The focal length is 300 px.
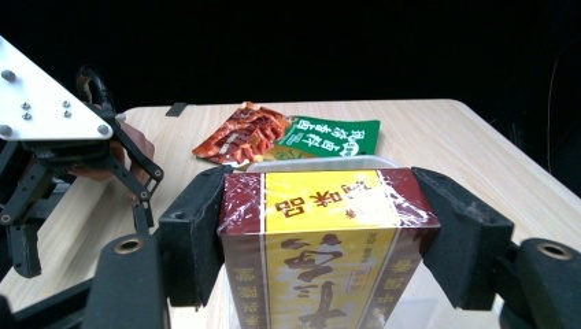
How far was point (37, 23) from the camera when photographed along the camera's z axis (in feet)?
2.409

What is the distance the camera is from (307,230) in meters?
0.075

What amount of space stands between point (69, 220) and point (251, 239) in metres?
0.327

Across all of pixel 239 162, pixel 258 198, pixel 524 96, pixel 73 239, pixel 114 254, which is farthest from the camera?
pixel 524 96

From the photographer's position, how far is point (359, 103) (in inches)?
21.01

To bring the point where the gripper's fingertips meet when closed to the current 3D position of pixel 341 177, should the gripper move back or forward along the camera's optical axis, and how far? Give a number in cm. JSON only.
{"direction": "back", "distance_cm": 2.2}

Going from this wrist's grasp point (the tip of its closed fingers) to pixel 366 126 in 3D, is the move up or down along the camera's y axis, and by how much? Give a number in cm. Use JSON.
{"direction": "up", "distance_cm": 6.2}

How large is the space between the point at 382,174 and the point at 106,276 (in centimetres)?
7.5

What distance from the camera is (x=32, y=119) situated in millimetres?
190

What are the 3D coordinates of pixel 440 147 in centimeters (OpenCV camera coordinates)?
(21.7, -2.5, 42.9)

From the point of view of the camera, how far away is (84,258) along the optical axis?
27.6 centimetres

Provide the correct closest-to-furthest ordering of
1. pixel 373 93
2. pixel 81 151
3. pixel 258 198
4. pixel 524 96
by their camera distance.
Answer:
pixel 258 198 → pixel 81 151 → pixel 373 93 → pixel 524 96

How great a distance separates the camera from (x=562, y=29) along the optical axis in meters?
0.990

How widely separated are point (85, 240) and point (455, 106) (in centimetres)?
58.5

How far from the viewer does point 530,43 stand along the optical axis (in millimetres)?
1060

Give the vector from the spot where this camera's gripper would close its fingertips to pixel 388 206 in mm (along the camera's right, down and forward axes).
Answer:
(18, 5, -31)

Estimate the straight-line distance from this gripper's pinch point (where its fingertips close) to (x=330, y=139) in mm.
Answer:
320

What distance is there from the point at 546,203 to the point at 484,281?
1.214 feet

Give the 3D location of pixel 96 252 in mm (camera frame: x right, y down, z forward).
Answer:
(-184, 84, 281)

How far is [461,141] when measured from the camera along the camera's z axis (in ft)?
1.447

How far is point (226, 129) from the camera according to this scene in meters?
0.441

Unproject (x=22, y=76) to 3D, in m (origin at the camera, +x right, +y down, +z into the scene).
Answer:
(-0.172, -0.057, 0.190)

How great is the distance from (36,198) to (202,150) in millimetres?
191

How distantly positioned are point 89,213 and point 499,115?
1409 millimetres

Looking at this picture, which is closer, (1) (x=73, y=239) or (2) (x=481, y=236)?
(2) (x=481, y=236)

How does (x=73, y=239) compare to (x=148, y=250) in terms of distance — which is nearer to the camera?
(x=148, y=250)

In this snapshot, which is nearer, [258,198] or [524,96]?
[258,198]
